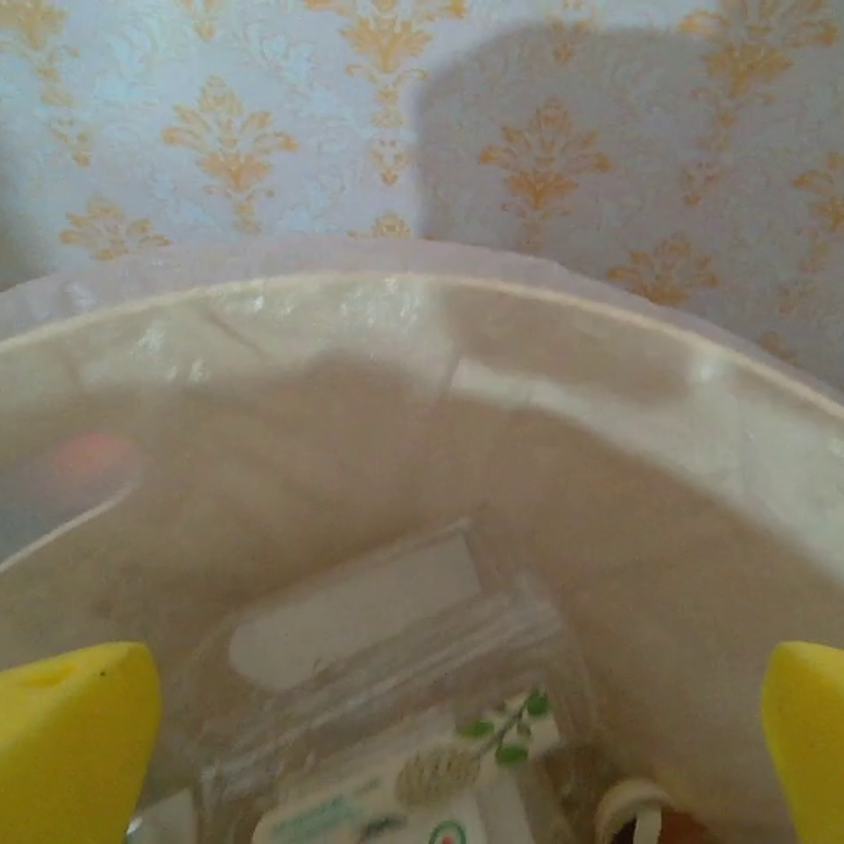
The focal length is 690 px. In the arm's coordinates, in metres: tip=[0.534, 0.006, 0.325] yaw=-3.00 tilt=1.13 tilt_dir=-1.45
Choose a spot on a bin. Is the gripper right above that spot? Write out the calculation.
Bin: pixel (324, 400)
Spot straight below the gripper: (446, 803)
Error right in the picture ≈ -0.031 m
Error up in the picture ≈ 0.074 m
Picture right, in the arm's axes = (cos(yaw), sin(yaw)) = (cos(-3.00), sin(-3.00)) = (-0.990, -0.141)
Picture up, in the arm's axes = (-sin(yaw), cos(yaw)) = (0.141, -0.990)
Move = error right * picture right + error up * picture up = -0.031 * (-0.990, -0.141) + 0.074 * (0.141, -0.990) = (0.041, -0.069) m
Target = tip + move = (0.534, 0.006) + (0.041, -0.069) = (0.575, -0.063) m
Length of the move = sqrt(0.041^2 + (-0.069)^2) = 0.080 m
Lined up (within 0.02 m)? 0.080 >= 0.02, so no
